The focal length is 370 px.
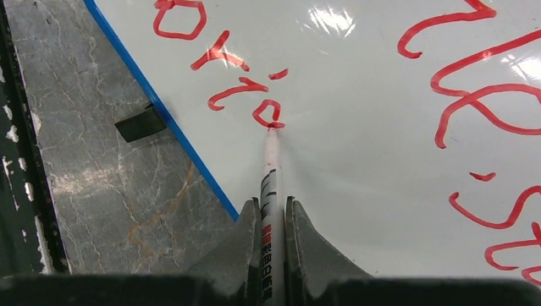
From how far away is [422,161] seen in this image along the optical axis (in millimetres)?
170

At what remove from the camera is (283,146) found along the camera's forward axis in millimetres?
192

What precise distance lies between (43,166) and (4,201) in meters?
0.029

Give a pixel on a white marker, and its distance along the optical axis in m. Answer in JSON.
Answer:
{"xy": [269, 183], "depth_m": 0.154}

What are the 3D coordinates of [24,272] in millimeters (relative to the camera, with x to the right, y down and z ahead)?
(-147, 72, 218)

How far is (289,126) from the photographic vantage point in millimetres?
185

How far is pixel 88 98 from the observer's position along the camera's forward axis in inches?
8.55

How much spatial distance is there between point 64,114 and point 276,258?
0.175 m

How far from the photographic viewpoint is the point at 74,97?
21.5 centimetres

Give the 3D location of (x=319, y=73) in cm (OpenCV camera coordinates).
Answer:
(2.3, -3.6, 16.7)

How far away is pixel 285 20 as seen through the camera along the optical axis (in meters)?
0.161

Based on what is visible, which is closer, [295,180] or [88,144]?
[295,180]

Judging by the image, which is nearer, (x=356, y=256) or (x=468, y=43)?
(x=468, y=43)

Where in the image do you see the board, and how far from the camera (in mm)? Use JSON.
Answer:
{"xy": [365, 115], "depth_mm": 169}

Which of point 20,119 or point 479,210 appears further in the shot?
point 20,119

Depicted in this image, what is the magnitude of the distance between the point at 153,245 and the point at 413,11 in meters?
0.201

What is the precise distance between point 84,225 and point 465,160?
0.709 feet

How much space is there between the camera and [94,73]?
0.216m

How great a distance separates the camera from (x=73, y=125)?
0.711 ft

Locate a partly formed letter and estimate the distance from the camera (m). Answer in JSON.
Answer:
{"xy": [268, 114], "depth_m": 0.186}
